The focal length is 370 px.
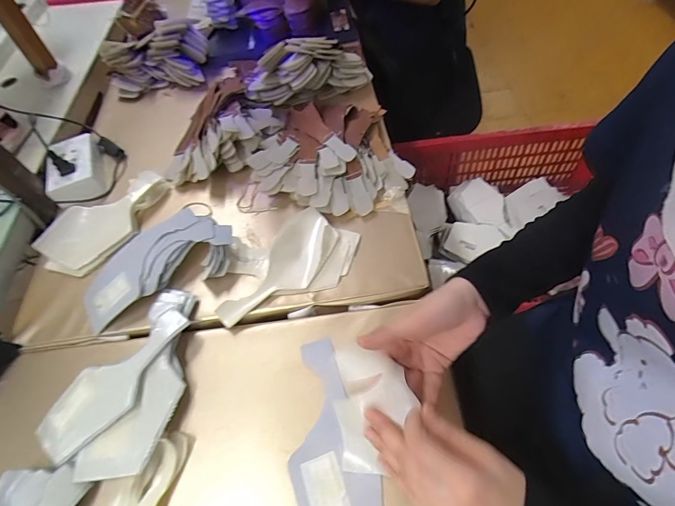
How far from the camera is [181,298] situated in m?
0.456

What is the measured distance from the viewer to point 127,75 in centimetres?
72.1

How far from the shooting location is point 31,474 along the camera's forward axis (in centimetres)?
35.3

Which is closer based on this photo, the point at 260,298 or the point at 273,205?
the point at 260,298

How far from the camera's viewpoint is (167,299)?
1.480 ft

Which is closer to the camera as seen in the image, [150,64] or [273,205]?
[273,205]

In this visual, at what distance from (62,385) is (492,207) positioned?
2.774 feet

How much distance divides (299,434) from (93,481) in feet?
0.653

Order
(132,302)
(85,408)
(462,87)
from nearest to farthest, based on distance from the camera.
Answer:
(85,408), (132,302), (462,87)

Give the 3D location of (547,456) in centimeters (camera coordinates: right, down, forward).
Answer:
(22.0, 21.3, 39.1)

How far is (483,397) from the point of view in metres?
0.468

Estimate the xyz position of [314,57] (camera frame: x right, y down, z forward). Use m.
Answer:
(-0.037, -0.312, 0.597)

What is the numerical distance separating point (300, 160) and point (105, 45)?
504mm

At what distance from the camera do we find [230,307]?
0.449 metres

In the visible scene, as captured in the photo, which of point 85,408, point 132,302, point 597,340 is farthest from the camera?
point 132,302

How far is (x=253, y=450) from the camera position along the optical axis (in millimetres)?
374

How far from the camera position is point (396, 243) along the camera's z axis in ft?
1.587

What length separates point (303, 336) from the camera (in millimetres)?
438

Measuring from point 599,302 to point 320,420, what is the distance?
284mm

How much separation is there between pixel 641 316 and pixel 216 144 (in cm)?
52.2

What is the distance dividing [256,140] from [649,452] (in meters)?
0.570

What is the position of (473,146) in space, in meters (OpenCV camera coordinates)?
(0.301, -0.238, 0.829)

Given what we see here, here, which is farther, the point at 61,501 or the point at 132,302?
the point at 132,302
